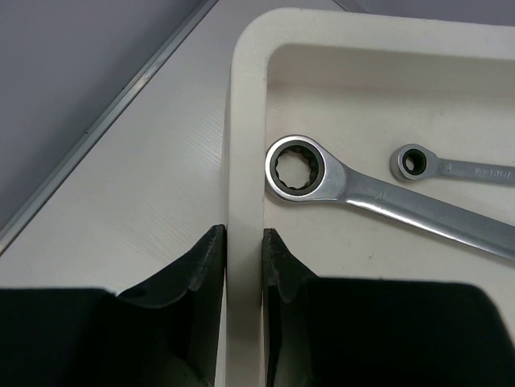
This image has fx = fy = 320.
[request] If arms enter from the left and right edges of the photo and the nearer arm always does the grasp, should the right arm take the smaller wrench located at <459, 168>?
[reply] Yes
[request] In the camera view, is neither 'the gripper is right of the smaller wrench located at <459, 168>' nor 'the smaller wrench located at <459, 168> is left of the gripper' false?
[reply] No
